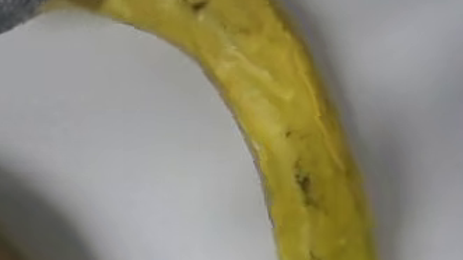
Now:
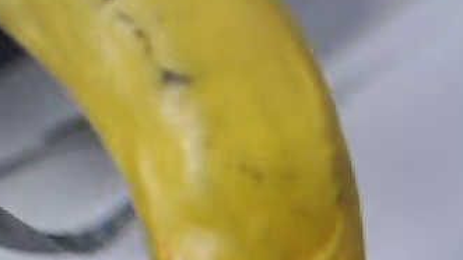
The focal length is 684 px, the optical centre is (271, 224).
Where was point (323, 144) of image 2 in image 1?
moved
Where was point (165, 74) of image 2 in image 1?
moved
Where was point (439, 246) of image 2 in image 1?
out of view
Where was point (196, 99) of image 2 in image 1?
moved
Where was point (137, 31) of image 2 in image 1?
moved
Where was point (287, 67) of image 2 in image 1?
moved
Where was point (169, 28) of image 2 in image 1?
moved
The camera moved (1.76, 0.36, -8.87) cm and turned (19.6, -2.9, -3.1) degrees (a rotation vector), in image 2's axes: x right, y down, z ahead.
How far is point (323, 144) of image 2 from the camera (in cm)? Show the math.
Same point in image 1: it moved, so can't triangulate
Depth by eye: about 9.6 cm
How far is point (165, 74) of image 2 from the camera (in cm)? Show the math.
Same point in image 1: it moved, so can't triangulate
Depth by eye: about 9.0 cm
